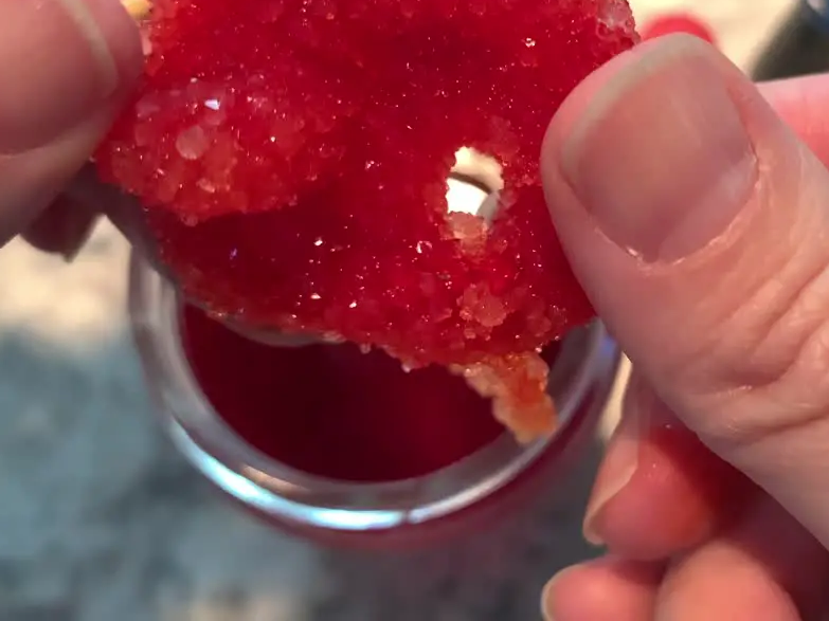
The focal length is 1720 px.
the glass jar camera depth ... 287 millimeters
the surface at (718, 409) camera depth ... 226 millimeters
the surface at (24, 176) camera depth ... 222 millimeters
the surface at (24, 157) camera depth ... 221 millimeters
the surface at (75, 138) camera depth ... 222 millimeters
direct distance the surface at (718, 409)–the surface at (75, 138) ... 91 millimeters
